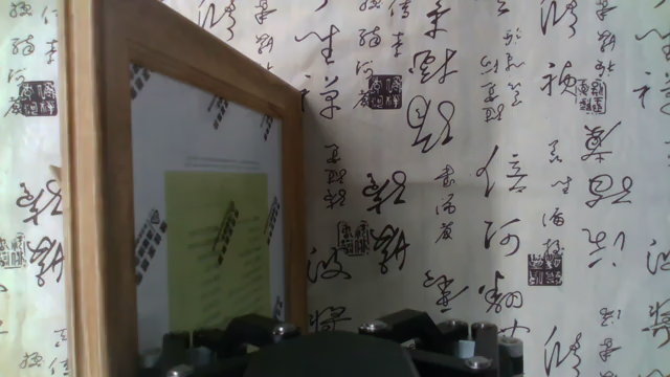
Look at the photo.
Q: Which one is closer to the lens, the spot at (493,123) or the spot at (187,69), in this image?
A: spot at (187,69)
